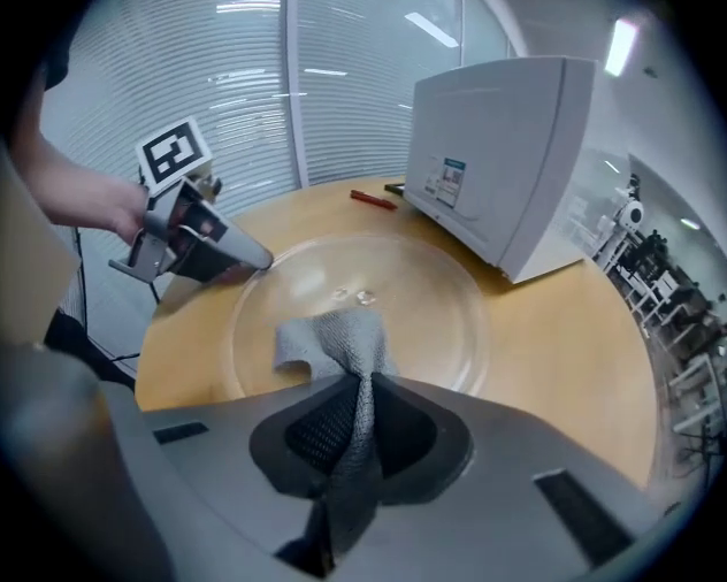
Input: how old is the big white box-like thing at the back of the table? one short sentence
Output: Can't tell its age from a photo.
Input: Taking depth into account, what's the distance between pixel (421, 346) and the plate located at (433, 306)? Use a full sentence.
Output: Between pixel (421, 346) and the plate located at (433, 306), the distance is 1.8 inches.
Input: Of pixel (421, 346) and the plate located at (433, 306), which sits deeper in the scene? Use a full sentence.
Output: Between pixel (421, 346) and the plate located at (433, 306), the more distant from the lens is the plate located at (433, 306).
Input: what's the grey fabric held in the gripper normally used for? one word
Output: Wiping
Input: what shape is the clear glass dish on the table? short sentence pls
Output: It's round.
